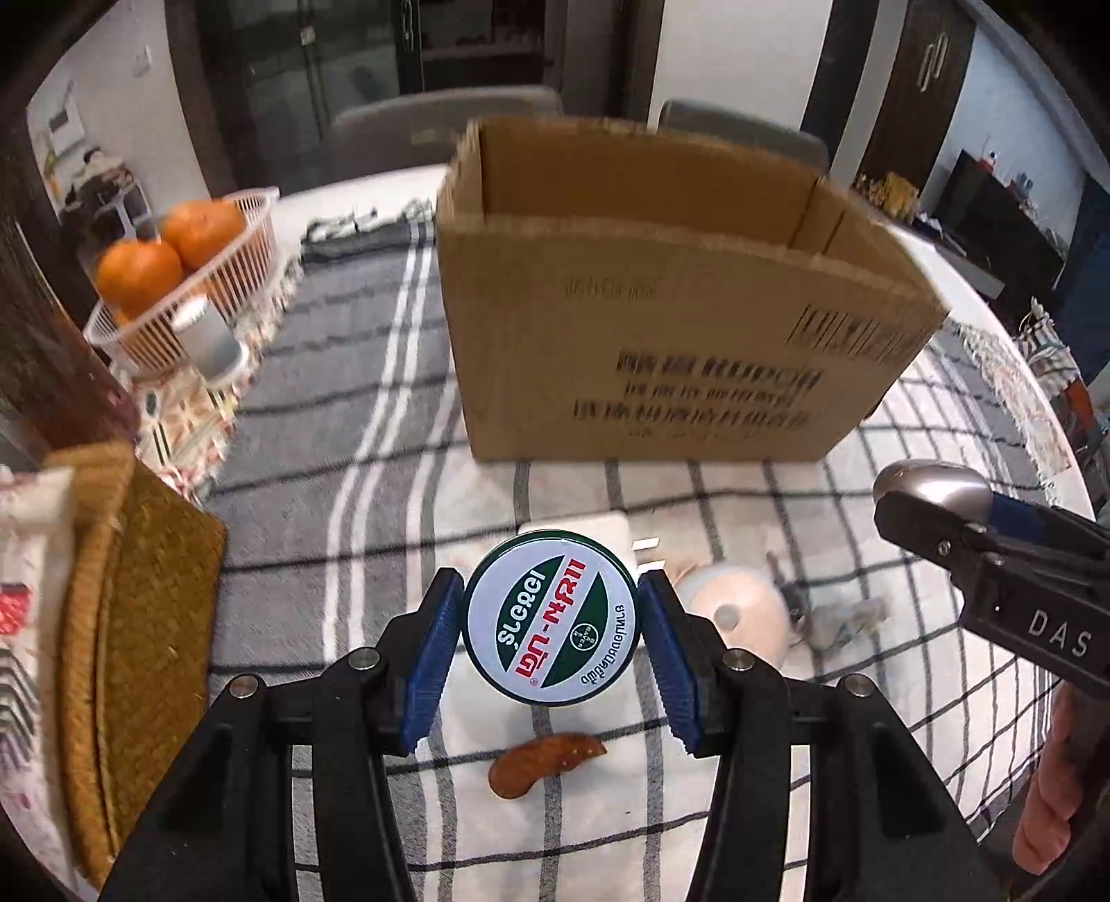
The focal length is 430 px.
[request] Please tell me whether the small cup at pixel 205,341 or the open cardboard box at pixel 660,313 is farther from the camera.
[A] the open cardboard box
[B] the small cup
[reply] B
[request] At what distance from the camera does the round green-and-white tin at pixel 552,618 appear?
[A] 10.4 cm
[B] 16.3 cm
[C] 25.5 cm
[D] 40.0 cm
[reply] A
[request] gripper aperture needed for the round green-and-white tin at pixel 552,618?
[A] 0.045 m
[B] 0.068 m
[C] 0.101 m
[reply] A
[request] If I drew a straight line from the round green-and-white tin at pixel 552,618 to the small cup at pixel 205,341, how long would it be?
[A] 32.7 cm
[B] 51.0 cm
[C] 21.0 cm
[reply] A
